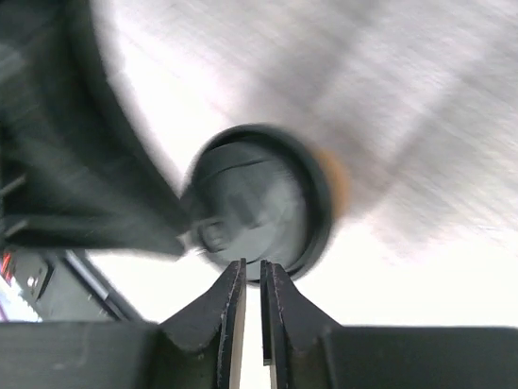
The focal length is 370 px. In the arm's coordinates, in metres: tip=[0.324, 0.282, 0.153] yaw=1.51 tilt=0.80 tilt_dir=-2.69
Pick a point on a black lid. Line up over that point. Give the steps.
Black lid: at (258, 194)
Spot straight below the gripper: (343, 218)
Gap right in the image ≈ -0.008 m
Gap up in the image ≈ 0.029 m
Image right, in the arm's axes = (cos(yaw), sin(yaw)) = (cos(1.51), sin(1.51)) = (0.061, 0.998)
Image up, in the arm's axes = (-sin(yaw), cos(yaw)) = (-0.998, 0.061)
Move = gap right × image right + gap up × image up = -0.008 × (0.061, 0.998) + 0.029 × (-0.998, 0.061) = (-0.029, -0.006) m
Target = tip + move = (0.324, 0.282) + (-0.029, -0.006) = (0.295, 0.276) m
Distance to move = √((-0.029)² + (-0.006)²) = 0.030 m
Lined up to begin with (within 0.02 m)? 0.030 ≥ 0.02, so no
